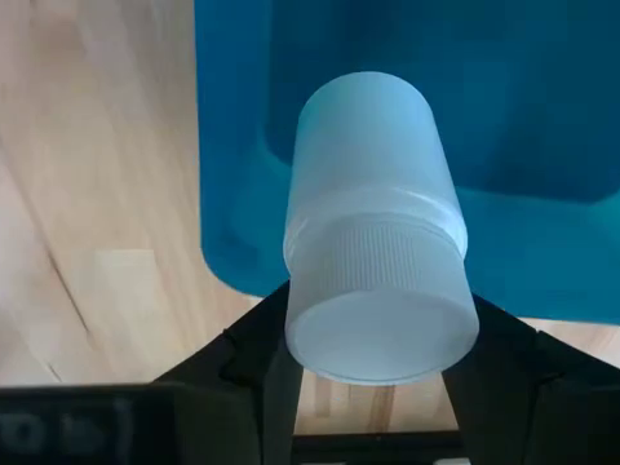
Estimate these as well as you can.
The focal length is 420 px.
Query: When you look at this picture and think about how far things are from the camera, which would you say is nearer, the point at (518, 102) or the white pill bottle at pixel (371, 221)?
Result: The nearer one is the white pill bottle at pixel (371, 221).
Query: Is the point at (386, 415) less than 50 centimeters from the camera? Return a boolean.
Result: true
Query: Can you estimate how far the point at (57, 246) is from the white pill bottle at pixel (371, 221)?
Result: Just about 18.7 centimeters.
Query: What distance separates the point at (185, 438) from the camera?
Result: I'd say 3.8 centimeters.
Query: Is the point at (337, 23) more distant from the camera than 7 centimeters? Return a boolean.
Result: true
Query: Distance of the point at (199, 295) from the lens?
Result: About 23.0 centimeters from the camera.
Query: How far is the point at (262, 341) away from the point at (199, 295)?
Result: Best guess: 16.7 centimeters.
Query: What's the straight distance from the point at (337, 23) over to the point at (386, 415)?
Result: Looks like 26.3 centimeters.
